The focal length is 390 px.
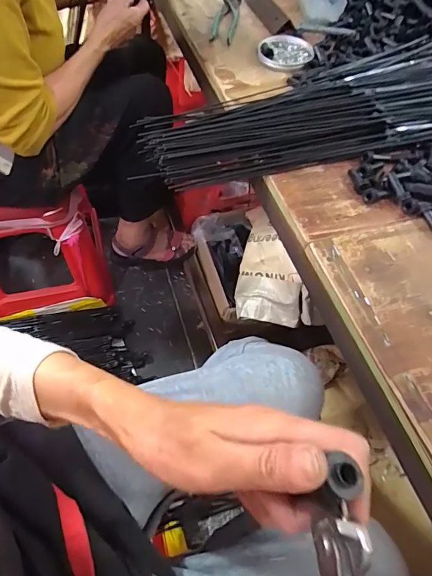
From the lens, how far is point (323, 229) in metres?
0.48

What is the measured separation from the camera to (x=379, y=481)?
1.06 meters

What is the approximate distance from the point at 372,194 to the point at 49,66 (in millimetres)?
527

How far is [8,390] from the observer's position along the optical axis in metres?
0.29

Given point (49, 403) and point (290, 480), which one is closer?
point (290, 480)

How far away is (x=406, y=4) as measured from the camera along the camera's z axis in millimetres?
733

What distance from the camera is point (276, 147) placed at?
52.9 cm

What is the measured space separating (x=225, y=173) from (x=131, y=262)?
619 mm

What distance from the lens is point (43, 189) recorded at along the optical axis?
2.340ft

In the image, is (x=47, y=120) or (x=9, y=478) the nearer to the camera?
(x=9, y=478)

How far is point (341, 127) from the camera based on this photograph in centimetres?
54.6

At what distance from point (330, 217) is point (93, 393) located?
36.2 cm

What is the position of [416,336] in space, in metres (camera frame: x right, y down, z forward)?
(0.195, 0.046, 0.432)

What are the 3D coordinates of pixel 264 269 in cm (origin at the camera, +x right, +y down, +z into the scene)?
(10.3, -4.7, 93.6)

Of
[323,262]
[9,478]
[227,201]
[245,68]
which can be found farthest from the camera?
[227,201]

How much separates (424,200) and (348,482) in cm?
42.5

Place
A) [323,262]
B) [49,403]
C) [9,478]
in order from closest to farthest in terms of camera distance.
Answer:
1. [49,403]
2. [9,478]
3. [323,262]

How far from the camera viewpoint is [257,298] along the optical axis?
90.9 centimetres

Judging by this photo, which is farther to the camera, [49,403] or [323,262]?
[323,262]

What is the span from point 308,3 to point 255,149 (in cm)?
43.5

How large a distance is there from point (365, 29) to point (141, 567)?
2.775ft

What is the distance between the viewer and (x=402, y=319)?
439mm

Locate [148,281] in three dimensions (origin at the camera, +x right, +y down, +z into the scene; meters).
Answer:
(-0.234, -0.027, 1.287)
